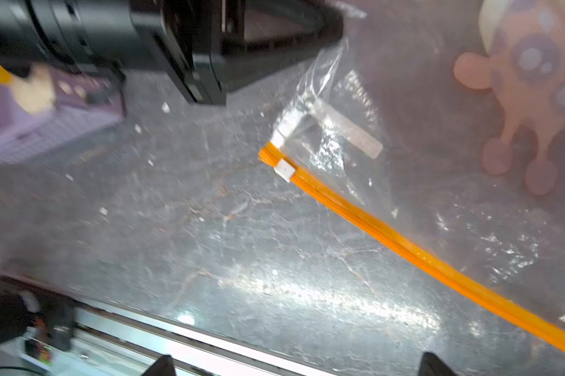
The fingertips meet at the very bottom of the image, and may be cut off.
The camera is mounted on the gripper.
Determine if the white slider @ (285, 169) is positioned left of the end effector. yes
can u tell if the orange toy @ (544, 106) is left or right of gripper right
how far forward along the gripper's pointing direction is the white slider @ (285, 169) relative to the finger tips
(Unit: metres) 0.194
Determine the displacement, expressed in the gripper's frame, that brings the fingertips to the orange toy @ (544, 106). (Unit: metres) 0.174 right, 0.060 up and 0.148 forward
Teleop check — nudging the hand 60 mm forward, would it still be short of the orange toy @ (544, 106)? yes
